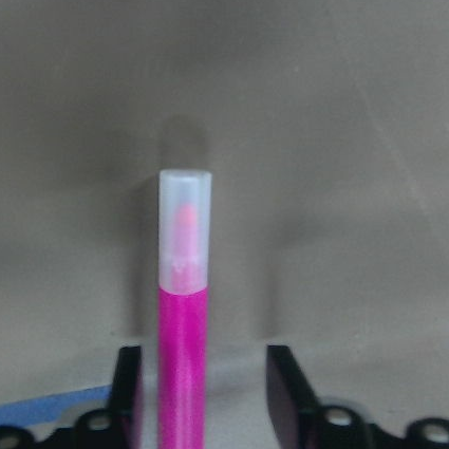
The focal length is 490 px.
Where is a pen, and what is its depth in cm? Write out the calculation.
Location: (185, 188)
Edges: (159, 309), (207, 310)
Span in pixels = sqrt((207 - 159)**2 + (310 - 309)**2) = 48 px
True span ~ 1.5 cm
Depth = focal length * true span / span in pixels = 490 * 1.5 / 48 = 15.3 cm
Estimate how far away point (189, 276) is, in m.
0.15
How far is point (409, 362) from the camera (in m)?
0.17
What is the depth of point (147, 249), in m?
0.16
